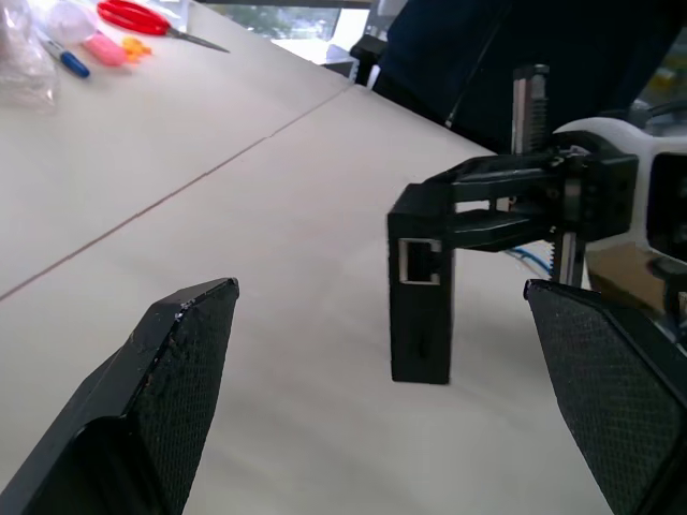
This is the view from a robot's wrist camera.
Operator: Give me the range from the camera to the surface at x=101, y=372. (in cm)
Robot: 6.2 cm.
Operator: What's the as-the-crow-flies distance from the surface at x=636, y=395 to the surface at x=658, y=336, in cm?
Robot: 1.1 cm.
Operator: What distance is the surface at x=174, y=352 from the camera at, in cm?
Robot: 6.8 cm.
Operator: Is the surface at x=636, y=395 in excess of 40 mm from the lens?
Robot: Yes.
